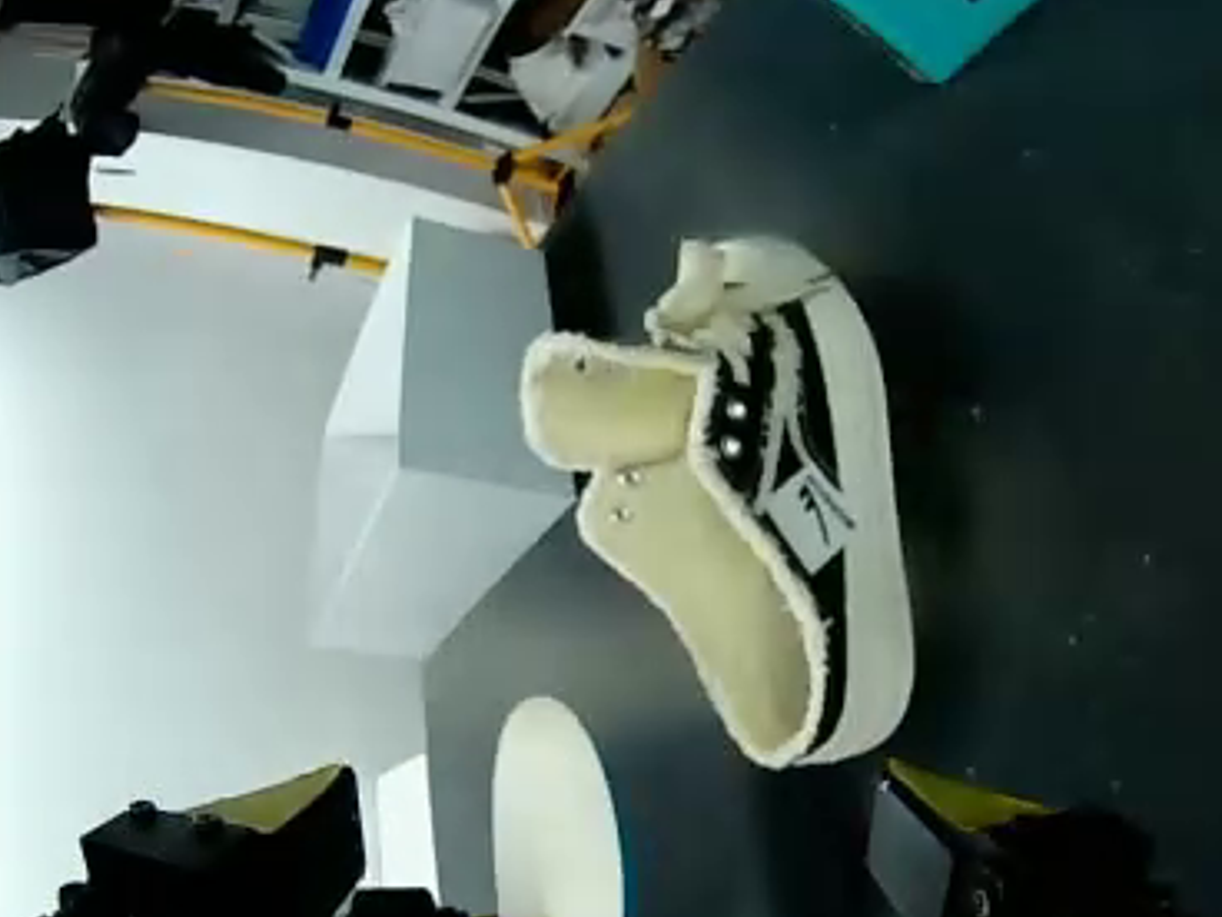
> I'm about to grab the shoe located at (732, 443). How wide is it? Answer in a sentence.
The shoe located at (732, 443) is approximately 13.0 centimetres in width.
